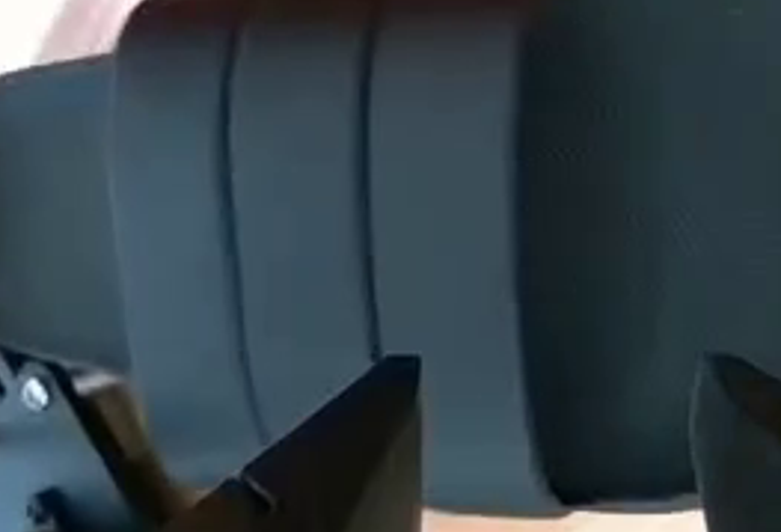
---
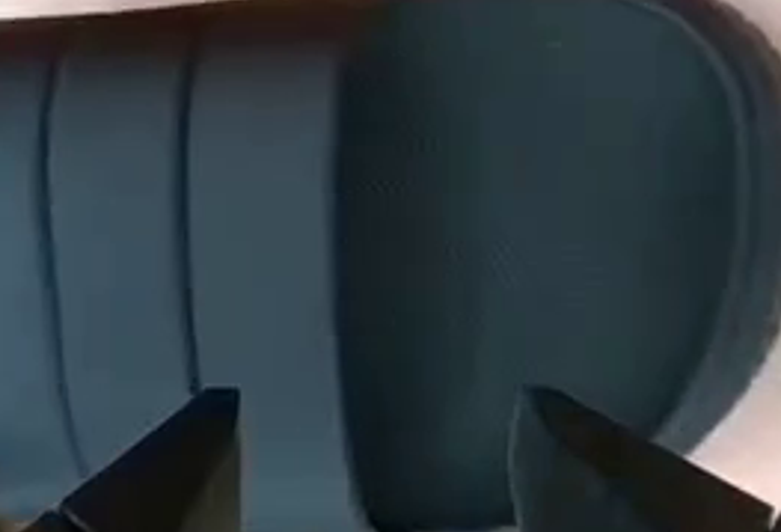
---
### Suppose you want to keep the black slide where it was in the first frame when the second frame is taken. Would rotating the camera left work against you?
No

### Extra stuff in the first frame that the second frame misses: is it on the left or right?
Left

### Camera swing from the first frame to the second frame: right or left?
Right

